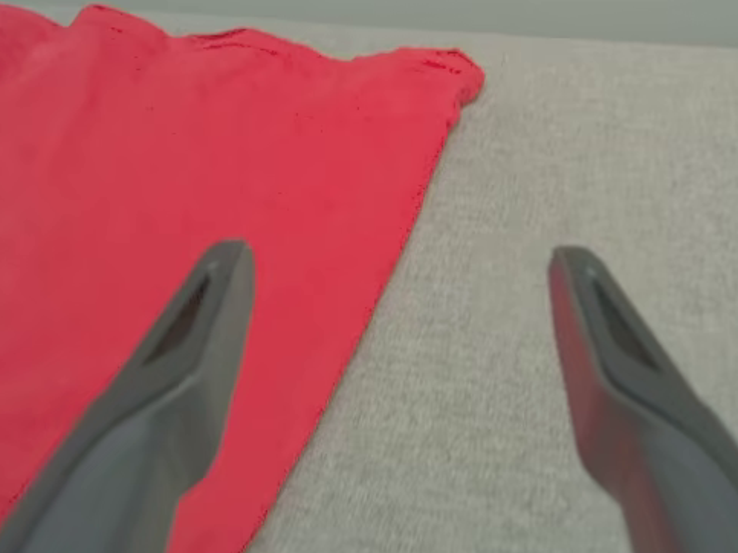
What depth would a depth sensor at the camera report for pixel <307, 106>, in m?
Approximately 0.368 m
How far apart are pixel <106, 240> and pixel <453, 530> in real space, point to point, in m?
Approximately 0.182 m
Checking: how far is pixel <581, 136> from my camera right now, in m?
Approximately 0.346 m
Looking at this photo, is pixel <453, 530> or pixel <364, 242> farther from where the picture was taken?
Pixel <364, 242>
